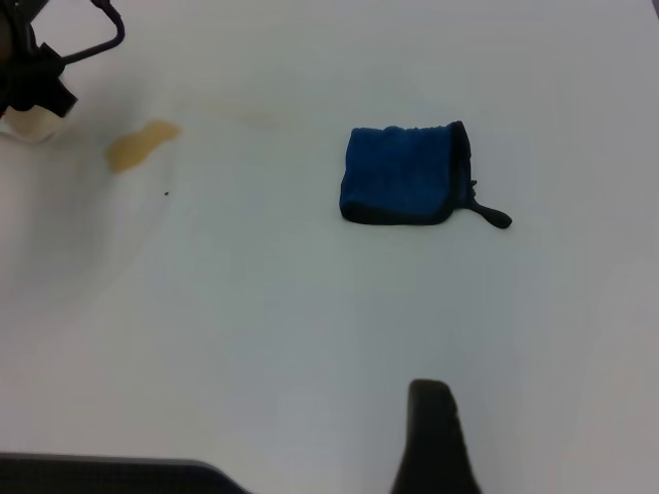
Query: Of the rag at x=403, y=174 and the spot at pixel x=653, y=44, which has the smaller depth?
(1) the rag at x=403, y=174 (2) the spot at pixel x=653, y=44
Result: 1
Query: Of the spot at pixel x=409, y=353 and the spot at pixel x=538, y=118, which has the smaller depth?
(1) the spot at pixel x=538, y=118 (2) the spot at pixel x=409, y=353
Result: 2
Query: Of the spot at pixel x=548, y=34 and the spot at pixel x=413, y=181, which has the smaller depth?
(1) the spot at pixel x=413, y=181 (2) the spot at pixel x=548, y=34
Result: 1
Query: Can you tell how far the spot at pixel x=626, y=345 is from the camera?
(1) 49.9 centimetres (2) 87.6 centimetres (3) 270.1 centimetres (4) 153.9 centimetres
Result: 1
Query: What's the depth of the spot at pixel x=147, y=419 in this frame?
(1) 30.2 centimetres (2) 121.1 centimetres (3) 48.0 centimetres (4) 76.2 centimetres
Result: 3
